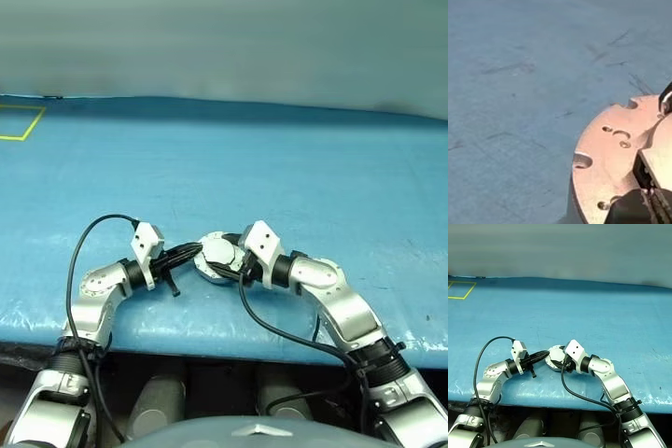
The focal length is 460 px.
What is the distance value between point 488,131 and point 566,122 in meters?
0.04

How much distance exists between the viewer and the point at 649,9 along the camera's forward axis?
1.209 feet

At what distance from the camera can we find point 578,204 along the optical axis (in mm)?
111

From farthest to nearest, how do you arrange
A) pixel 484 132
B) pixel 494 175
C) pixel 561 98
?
pixel 561 98
pixel 484 132
pixel 494 175

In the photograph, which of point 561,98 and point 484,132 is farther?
point 561,98

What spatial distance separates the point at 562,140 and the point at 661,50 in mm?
134

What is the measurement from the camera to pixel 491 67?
0.802 ft

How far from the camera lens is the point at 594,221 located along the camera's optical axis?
10.6 cm

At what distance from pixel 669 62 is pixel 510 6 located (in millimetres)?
119

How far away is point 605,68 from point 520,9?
0.307 ft

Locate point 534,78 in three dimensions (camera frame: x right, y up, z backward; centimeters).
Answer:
(-1.2, 1.6, -24.0)

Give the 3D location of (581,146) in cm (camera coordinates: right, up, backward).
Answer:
(0.6, -1.0, -12.9)

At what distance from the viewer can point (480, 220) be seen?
14.7cm

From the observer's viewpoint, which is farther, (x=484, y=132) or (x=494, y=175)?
(x=484, y=132)

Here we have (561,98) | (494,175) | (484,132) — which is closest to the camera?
(494,175)

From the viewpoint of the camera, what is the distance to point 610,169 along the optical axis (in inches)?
4.80

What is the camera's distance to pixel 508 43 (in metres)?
0.27

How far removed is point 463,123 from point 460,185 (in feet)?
0.13

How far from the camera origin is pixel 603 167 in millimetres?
123

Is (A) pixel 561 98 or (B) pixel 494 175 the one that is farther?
(A) pixel 561 98

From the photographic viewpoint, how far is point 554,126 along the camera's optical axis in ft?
0.66

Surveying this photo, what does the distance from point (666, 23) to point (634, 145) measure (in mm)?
233

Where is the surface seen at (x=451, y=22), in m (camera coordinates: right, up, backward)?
(-0.064, 0.053, -0.289)
